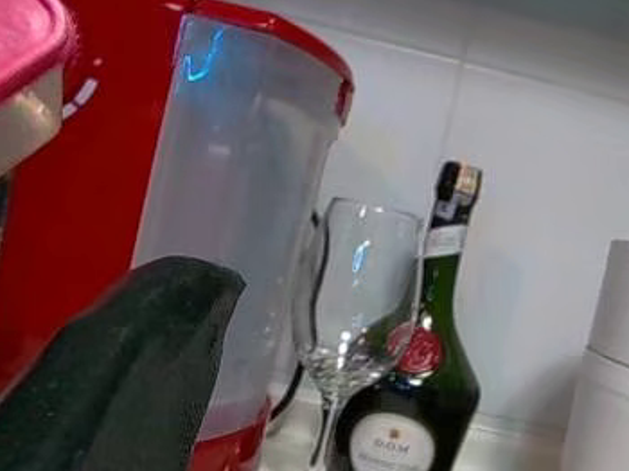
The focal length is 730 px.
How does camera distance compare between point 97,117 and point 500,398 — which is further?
point 500,398

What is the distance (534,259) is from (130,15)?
1.256 ft

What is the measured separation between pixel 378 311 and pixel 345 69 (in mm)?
151

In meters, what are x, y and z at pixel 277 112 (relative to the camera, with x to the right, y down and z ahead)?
(-0.019, -0.067, 0.403)

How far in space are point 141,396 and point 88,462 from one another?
0.010m

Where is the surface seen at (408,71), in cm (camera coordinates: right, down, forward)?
(8.1, -14.1, 61.7)

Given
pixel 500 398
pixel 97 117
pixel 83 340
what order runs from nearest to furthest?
1. pixel 83 340
2. pixel 97 117
3. pixel 500 398

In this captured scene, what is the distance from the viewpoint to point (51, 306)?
15.21 inches

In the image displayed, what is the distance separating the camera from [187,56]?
379mm

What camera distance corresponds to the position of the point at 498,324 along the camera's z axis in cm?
59.9

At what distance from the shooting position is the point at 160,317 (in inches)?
3.18

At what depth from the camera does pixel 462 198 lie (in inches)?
20.20

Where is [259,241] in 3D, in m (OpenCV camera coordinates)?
(-0.029, 0.003, 0.408)

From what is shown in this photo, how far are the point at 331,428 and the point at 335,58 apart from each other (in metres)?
0.229

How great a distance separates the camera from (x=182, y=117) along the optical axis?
382 millimetres

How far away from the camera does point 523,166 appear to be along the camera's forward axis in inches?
24.01

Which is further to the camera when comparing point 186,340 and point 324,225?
point 324,225

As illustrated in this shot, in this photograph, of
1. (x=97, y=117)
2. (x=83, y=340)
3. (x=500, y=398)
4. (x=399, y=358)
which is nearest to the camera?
(x=83, y=340)

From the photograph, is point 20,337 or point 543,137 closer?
point 20,337

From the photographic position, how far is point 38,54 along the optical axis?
210 millimetres

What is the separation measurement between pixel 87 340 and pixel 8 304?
1.129 feet

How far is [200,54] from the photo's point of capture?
0.380 m

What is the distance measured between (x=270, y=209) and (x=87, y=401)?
1.134 ft
